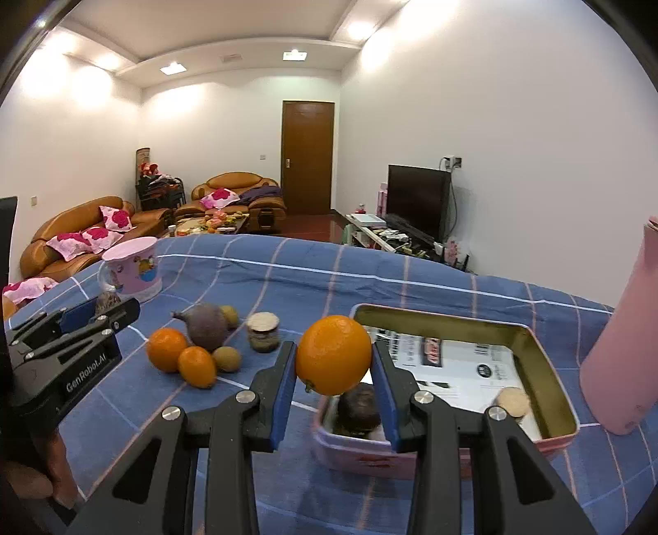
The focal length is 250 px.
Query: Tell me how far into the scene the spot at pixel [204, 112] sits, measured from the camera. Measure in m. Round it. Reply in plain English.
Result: The distance from the camera to the spot at pixel [204, 112] is 3.1 meters.
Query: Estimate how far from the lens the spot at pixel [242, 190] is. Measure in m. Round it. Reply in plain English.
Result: Measured from the camera, the spot at pixel [242, 190] is 3.5 meters away.
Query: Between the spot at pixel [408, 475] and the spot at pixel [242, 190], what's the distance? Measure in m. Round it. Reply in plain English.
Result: As the crow flies, the spot at pixel [408, 475] to the spot at pixel [242, 190] is 4.0 meters.
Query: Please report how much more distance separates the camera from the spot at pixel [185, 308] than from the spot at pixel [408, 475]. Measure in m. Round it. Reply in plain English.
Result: Along the depth axis, the spot at pixel [185, 308] lies beyond the spot at pixel [408, 475] by 0.2 meters.
